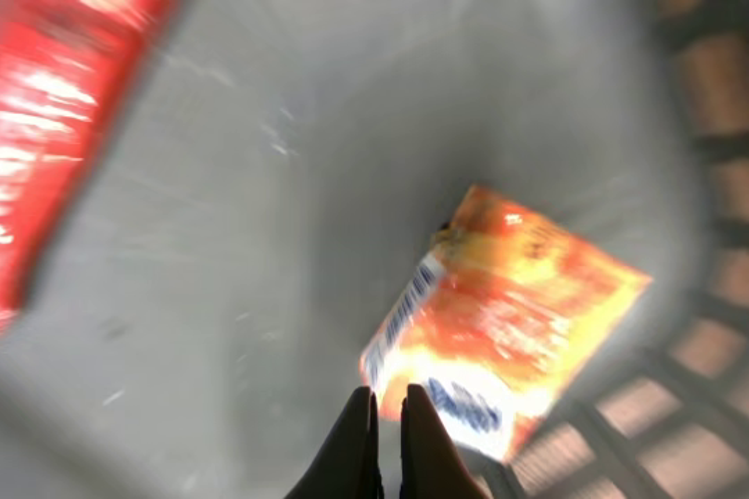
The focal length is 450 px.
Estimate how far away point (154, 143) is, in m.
0.124
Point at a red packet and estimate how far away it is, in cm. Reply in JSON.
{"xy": [31, 153], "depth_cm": 11.4}
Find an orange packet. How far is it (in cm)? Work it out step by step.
Location: (516, 333)
Opposite edges: (408, 281), (571, 381)
Apparent size = sqrt((571 - 408)^2 + (381 - 281)^2) = 191 px
True size ≈ 5.6 cm
Distance = focal length * true size / apparent size = 450 * 5.6 / 191 = 13.2 cm
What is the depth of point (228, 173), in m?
0.130
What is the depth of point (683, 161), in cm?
13.7
